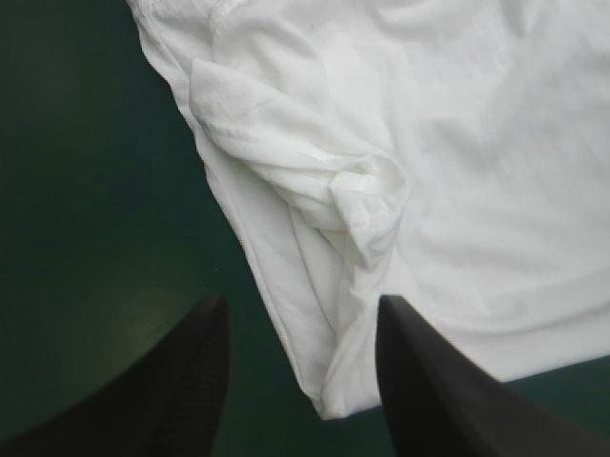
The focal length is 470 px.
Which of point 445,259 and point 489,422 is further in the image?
point 445,259

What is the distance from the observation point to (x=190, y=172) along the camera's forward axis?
295 mm

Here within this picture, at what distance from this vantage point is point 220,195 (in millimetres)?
292

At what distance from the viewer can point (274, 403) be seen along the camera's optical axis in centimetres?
28.9

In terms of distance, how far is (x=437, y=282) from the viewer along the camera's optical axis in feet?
0.93

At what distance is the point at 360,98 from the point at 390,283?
11.4 cm

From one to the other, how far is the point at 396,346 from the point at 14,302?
0.944ft

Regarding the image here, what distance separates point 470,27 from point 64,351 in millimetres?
319

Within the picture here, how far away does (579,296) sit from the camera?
0.903 ft

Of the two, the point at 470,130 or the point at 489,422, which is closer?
the point at 489,422

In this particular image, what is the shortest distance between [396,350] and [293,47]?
9.10 inches

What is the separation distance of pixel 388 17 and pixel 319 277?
16.3 centimetres

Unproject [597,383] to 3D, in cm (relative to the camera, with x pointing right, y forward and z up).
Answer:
(17.1, 27.5, -10.3)

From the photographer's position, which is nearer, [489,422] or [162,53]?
[489,422]

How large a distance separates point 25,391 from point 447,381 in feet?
1.02

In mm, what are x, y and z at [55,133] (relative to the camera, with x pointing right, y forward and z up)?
(-155, 301, 45)

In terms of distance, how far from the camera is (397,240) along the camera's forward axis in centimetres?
28.4

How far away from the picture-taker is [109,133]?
298 millimetres

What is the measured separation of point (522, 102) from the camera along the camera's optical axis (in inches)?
11.02

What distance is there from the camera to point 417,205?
28.4 centimetres

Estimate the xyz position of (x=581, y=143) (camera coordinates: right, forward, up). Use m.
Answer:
(0.163, 0.277, 0.036)
